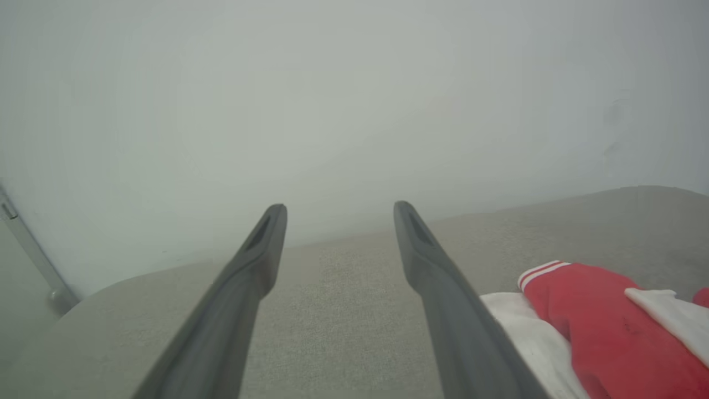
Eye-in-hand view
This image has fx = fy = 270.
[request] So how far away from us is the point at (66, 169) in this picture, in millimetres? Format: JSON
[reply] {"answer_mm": 529}
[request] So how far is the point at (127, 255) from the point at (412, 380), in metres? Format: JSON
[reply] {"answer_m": 0.694}
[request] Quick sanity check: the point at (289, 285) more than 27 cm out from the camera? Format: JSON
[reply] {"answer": true}
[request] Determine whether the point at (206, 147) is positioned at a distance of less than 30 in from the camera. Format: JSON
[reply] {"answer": true}
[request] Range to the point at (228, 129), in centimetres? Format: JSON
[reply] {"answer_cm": 54.1}
